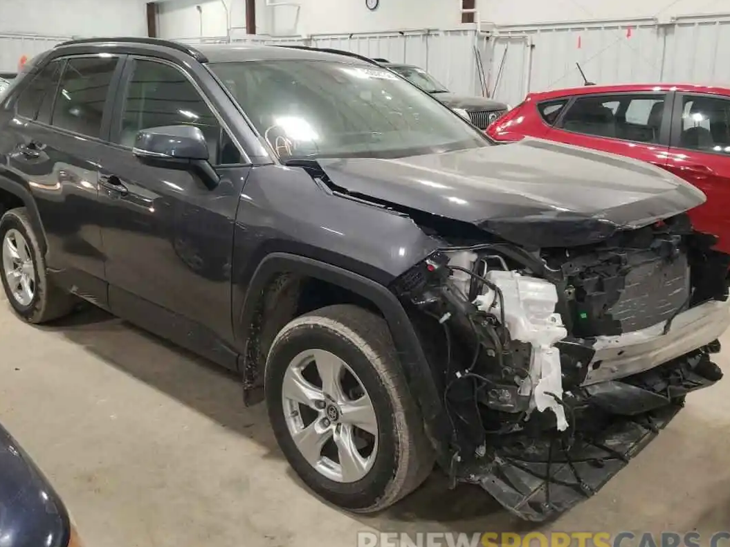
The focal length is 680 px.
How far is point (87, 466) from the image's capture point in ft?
9.44

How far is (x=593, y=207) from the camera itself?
2.28 metres

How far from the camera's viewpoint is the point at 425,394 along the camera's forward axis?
215cm

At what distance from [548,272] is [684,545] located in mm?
1171

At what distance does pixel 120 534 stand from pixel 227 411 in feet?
3.06

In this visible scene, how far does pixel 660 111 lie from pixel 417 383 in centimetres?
416

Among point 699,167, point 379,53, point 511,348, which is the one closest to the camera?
point 511,348

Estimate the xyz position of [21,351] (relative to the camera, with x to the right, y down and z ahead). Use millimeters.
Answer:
(-2005, 455, 4009)

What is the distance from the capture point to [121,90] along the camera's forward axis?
3343 millimetres

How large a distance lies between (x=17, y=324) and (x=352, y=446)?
2957 millimetres

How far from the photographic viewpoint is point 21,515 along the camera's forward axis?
4.36 ft

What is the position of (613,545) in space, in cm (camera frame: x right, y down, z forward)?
(89, 97, 246)

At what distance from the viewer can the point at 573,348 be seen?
210 cm

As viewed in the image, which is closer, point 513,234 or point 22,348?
point 513,234

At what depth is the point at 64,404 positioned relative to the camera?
340 centimetres

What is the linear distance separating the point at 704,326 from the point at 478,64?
8437mm

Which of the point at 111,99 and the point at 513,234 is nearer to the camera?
the point at 513,234

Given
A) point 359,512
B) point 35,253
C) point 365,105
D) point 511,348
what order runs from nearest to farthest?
1. point 511,348
2. point 359,512
3. point 365,105
4. point 35,253

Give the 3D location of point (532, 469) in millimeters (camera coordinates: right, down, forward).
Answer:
(540, 632, 2215)

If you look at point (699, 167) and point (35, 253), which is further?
point (699, 167)

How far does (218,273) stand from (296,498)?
36.9 inches

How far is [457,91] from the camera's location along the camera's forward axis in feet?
35.2

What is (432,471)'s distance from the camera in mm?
2870
